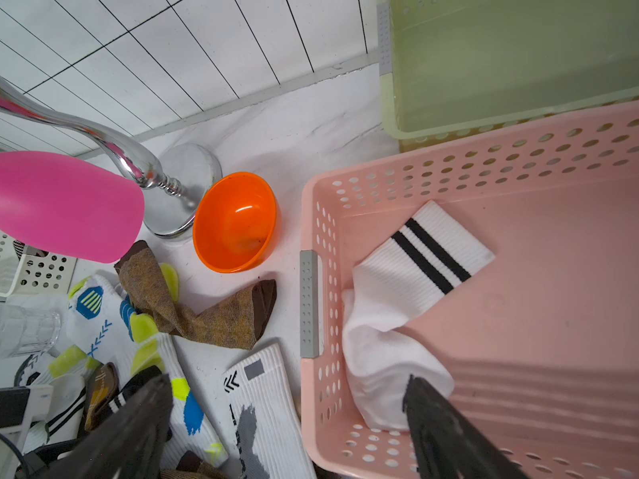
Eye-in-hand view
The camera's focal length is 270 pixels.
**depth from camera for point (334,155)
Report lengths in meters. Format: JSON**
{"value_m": 0.338}

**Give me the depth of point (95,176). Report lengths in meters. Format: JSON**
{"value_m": 0.207}

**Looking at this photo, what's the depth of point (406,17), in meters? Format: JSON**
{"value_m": 0.335}

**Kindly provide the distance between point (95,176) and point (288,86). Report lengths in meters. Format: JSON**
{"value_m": 0.307}

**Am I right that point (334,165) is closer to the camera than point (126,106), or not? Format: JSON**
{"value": true}

